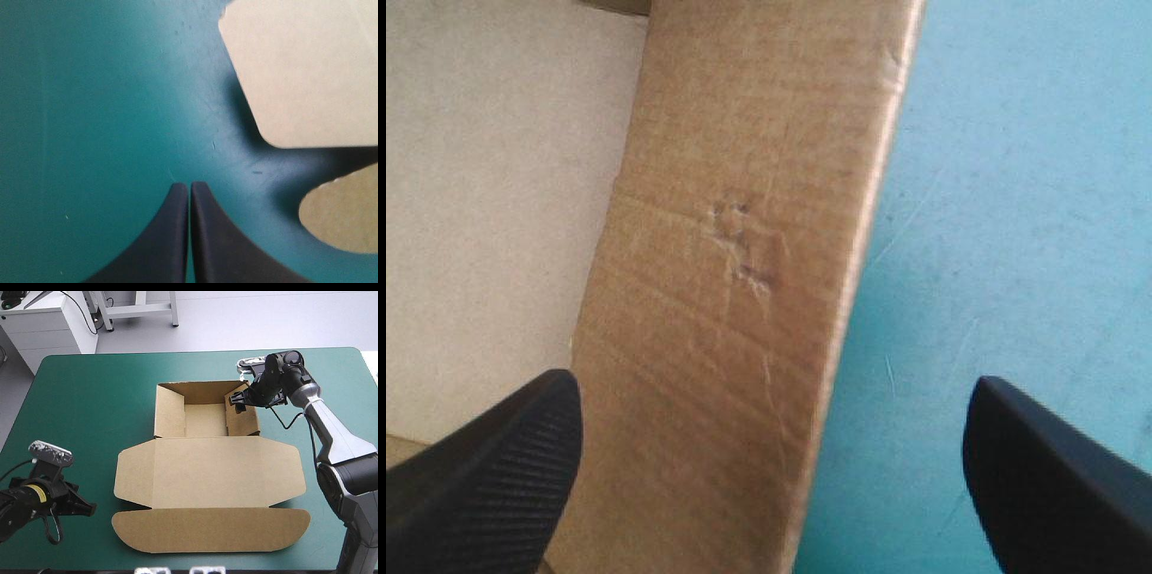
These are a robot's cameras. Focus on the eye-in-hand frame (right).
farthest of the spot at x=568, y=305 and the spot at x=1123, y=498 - the spot at x=568, y=305
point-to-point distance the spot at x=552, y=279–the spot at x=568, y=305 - 1 cm
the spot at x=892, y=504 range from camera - 22 cm
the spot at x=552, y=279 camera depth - 22 cm
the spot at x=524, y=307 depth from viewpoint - 23 cm
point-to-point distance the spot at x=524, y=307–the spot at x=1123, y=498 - 20 cm
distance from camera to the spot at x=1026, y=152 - 21 cm
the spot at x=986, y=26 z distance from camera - 21 cm
